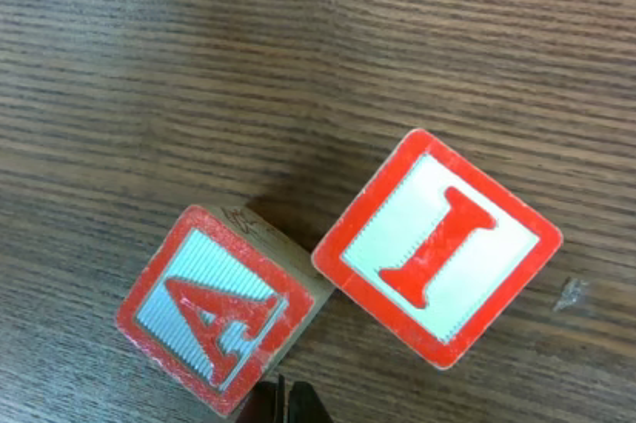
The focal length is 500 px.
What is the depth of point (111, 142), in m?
0.130
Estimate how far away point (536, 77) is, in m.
0.105
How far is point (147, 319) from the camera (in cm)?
9.4
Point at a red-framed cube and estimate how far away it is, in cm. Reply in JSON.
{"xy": [438, 245], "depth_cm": 8.2}
